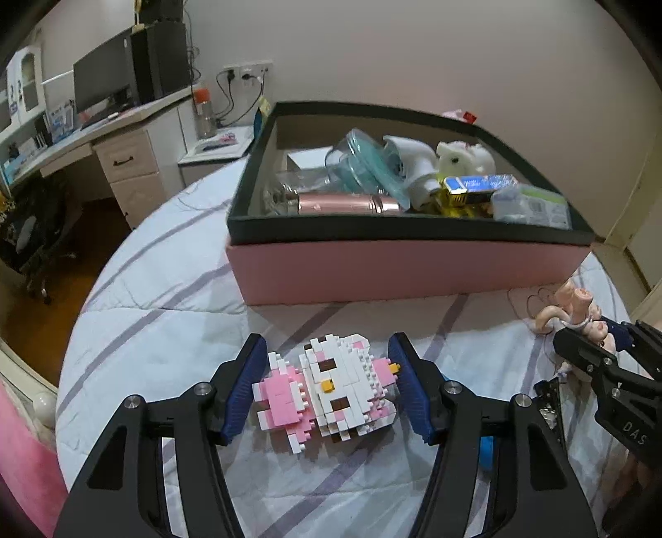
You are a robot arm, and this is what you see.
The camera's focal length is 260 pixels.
[INFO] point (180,250) depth estimate: 16.1 centimeters
[INFO] point (199,315) depth value: 12.9 centimeters
[INFO] dist point (180,250) to point (333,464): 16.3 centimeters
